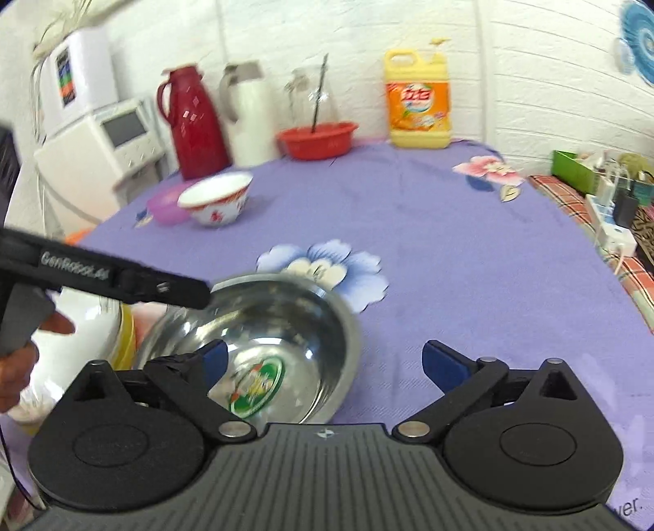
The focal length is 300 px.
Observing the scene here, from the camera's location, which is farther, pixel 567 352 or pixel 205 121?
pixel 205 121

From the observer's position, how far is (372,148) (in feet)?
2.190

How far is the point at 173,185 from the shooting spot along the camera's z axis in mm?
690

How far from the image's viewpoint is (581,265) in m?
0.232

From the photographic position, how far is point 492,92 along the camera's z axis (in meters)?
0.610

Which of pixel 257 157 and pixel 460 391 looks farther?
pixel 257 157

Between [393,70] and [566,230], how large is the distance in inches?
19.51

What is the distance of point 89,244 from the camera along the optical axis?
45.9cm

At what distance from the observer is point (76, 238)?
29.07 inches

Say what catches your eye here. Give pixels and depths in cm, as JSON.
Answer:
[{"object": "yellow plate", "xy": [127, 339], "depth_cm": 21.0}]

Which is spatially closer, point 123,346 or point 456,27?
point 123,346

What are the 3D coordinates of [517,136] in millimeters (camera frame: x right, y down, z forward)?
(518, -357, 662)

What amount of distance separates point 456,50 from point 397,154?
0.349m

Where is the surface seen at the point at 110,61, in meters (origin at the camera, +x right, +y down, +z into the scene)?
(-0.659, -0.622, 0.584)

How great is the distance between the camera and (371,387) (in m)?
0.181

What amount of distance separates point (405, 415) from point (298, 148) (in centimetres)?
58.3

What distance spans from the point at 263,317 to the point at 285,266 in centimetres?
13.1

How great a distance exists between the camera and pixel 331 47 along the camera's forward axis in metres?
0.620
